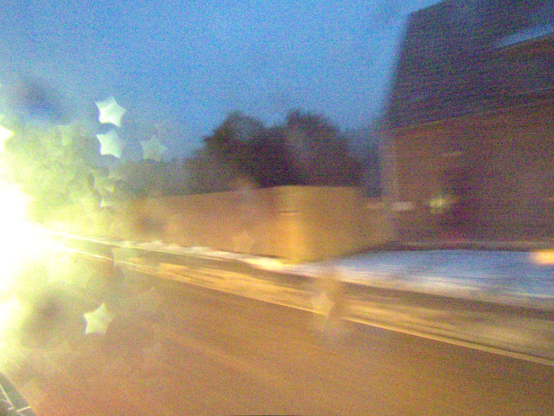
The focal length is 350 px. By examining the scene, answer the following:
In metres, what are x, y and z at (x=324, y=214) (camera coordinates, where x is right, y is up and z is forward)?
(1.34, -0.18, 9.72)

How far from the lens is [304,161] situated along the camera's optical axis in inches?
764

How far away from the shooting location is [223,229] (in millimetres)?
10151

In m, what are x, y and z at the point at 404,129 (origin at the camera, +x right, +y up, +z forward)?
(4.29, 2.56, 11.67)

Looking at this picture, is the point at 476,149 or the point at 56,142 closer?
the point at 476,149

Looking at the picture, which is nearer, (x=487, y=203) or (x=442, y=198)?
(x=487, y=203)

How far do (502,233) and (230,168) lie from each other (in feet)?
33.9

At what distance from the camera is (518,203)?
33.3ft

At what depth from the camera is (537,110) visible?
32.2 ft

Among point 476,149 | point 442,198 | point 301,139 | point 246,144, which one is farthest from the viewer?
point 301,139

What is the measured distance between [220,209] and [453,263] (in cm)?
633

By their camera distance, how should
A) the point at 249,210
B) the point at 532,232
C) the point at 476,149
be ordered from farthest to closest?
the point at 476,149
the point at 532,232
the point at 249,210

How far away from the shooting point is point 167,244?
1258 centimetres

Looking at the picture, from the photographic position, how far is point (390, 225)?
482 inches

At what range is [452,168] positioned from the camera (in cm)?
1112

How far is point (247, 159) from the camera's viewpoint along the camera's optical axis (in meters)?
15.9

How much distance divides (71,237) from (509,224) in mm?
20031

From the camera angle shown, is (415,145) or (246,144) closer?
(415,145)

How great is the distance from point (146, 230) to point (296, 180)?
9098 mm

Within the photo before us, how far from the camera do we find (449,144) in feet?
36.6

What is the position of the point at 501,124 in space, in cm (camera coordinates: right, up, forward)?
(657, 237, 1026)

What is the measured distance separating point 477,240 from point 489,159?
7.87 feet

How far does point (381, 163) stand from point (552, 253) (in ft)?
17.8
